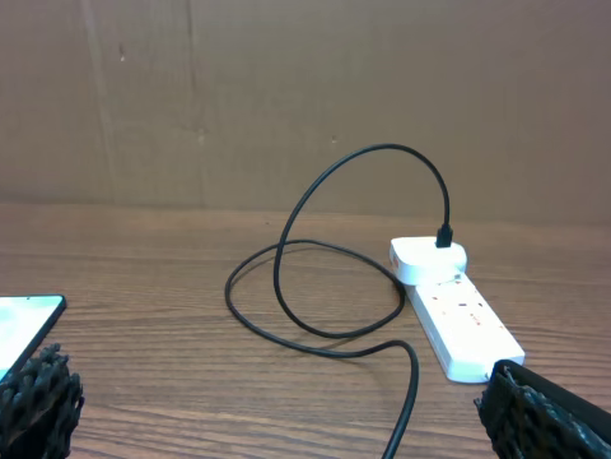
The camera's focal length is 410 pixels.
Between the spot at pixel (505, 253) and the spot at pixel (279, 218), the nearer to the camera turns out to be the spot at pixel (505, 253).
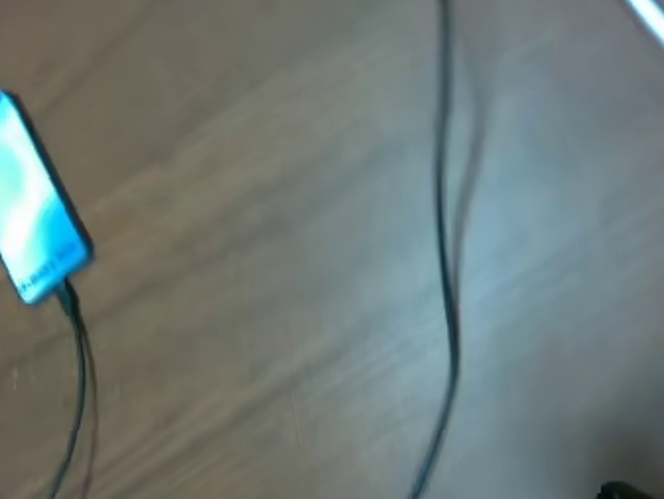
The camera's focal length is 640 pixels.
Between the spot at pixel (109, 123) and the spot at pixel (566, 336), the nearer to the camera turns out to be the spot at pixel (566, 336).
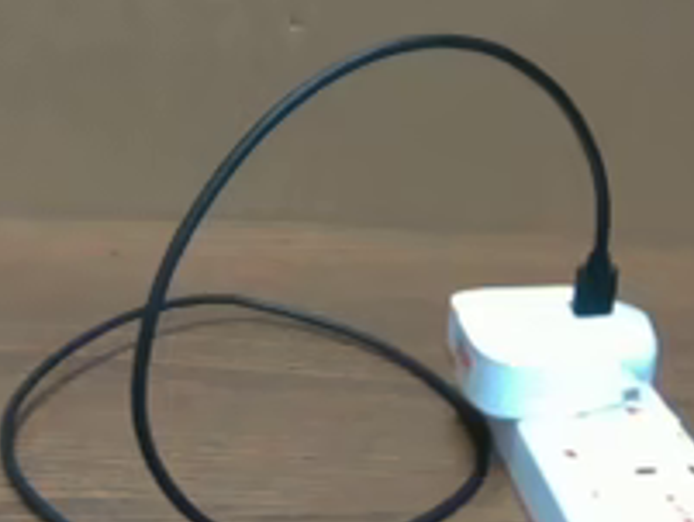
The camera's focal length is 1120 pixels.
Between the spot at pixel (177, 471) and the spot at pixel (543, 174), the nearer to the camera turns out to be the spot at pixel (177, 471).
